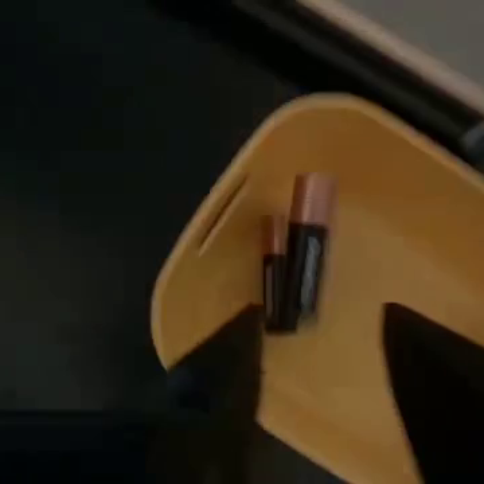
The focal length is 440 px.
tool tip to the yellow tray at pixel (x=476, y=309) = 97 mm.
